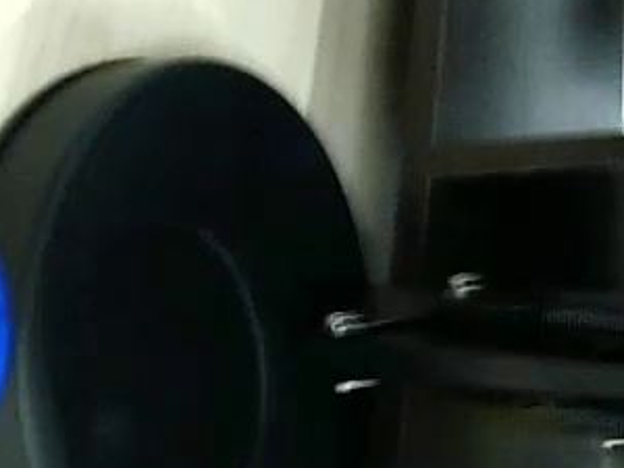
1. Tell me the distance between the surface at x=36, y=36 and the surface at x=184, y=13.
~59 millimeters
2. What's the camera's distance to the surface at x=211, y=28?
Depth: 345 millimeters.
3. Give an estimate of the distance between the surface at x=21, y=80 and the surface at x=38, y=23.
That's roughly 15 millimeters.
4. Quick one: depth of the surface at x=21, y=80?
It's roughly 282 millimeters from the lens.
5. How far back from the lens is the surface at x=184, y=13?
It's about 335 millimeters away.
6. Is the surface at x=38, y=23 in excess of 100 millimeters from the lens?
yes
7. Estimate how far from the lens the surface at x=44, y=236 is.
257 millimeters or so.
